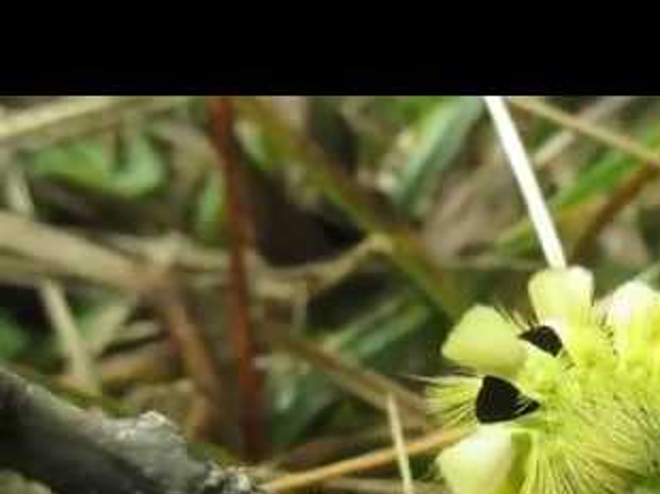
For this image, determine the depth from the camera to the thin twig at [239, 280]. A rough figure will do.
25 cm
